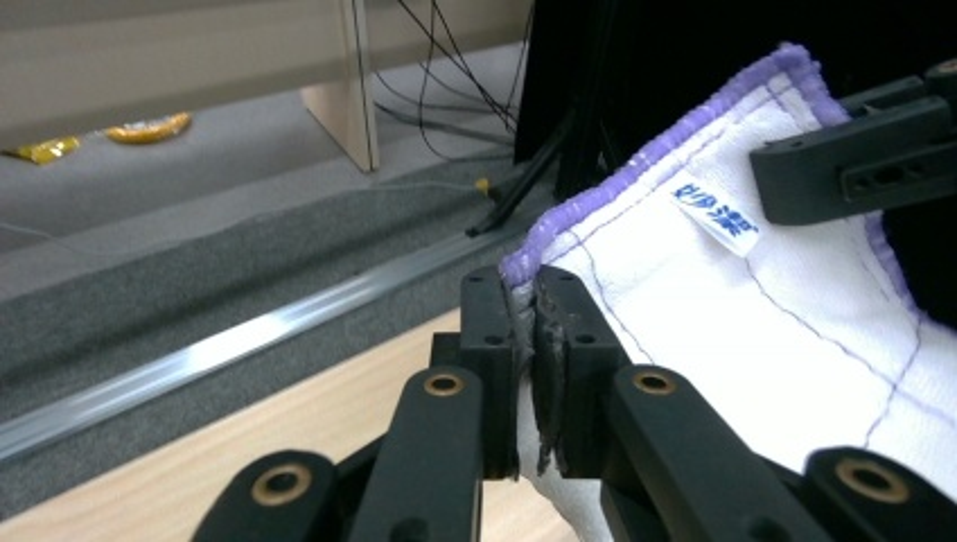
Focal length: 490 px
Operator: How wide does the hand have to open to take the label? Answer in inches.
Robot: 0.5 inches
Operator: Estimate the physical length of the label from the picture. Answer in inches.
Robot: 1.0 inches
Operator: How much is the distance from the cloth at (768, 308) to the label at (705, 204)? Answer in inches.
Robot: 1.5 inches
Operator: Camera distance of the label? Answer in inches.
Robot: 5.3 inches
